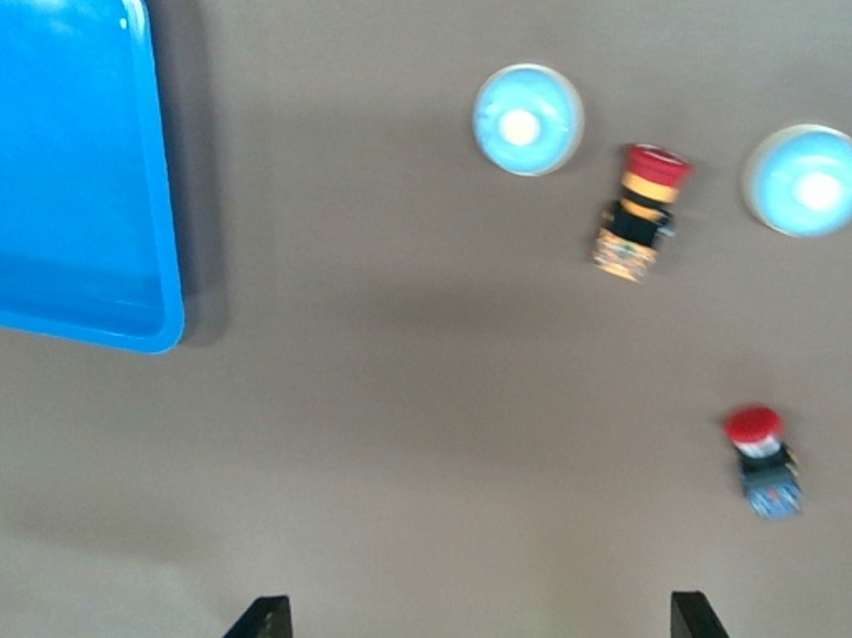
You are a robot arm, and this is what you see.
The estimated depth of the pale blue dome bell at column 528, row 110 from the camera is 35.6 centimeters.
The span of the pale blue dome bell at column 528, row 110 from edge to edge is 6.3 centimeters.
